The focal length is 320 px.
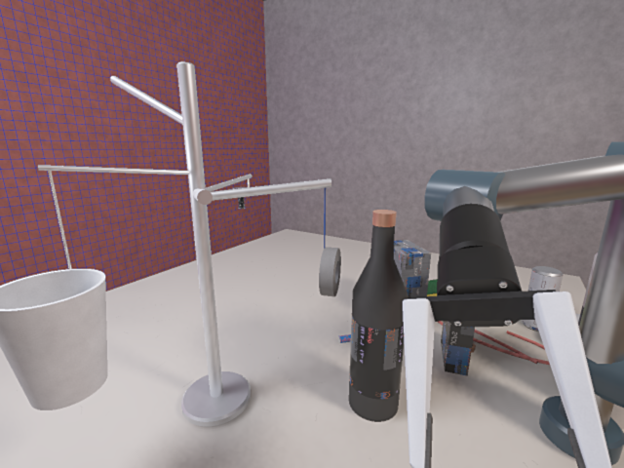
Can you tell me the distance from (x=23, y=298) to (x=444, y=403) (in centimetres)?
55.8

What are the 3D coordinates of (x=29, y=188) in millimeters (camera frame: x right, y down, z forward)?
(-1615, -259, 1813)

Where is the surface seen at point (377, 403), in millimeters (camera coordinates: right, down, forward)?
(93, 239, 448)

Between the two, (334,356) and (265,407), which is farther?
(334,356)

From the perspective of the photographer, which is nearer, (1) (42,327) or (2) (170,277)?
(1) (42,327)

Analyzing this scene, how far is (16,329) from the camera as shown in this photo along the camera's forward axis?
26.0cm

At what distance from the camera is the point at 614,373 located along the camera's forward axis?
36.7 cm

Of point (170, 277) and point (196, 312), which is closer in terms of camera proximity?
point (196, 312)

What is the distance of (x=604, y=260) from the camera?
36.5 cm

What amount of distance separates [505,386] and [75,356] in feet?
1.98

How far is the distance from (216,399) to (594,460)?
0.46m

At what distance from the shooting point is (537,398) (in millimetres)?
500

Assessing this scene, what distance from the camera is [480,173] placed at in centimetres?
35.3

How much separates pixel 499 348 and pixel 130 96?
8.470 feet

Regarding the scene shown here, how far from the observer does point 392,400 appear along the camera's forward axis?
1.489 ft

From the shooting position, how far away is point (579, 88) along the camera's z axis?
215.8 centimetres

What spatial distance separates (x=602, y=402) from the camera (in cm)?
38.7
